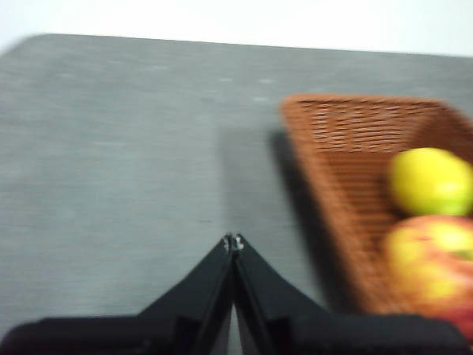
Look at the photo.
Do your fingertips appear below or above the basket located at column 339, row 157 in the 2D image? below
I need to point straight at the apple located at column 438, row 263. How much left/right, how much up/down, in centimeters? right by 12.2 centimeters, down by 5.5 centimeters
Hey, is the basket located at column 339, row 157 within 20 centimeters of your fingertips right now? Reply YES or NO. NO
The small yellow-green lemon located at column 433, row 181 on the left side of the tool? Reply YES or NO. NO
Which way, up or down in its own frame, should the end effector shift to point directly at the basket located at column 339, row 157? down
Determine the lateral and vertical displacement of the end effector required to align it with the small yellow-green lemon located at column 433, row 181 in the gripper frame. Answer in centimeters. right by 15.2 centimeters, down by 3.1 centimeters
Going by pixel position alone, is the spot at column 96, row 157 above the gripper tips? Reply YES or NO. YES
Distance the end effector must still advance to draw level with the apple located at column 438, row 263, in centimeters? roughly 6.9 centimeters
